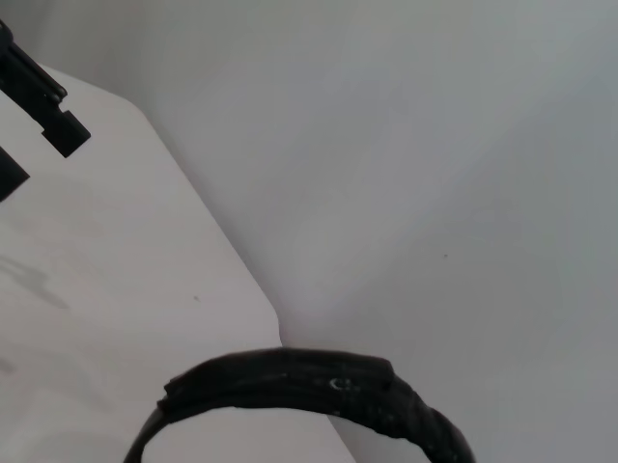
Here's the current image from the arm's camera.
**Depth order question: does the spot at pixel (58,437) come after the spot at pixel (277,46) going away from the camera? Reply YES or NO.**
NO

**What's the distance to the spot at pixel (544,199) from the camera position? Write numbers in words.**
Forty-three centimetres

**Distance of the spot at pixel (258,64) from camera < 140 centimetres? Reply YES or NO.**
YES

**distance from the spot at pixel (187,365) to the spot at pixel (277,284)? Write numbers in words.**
Nineteen centimetres

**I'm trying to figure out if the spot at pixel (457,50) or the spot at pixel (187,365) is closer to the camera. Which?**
The spot at pixel (187,365)

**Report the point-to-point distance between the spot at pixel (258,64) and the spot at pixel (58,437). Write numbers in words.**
Forty-seven centimetres

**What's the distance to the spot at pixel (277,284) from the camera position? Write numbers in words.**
Fifty-seven centimetres

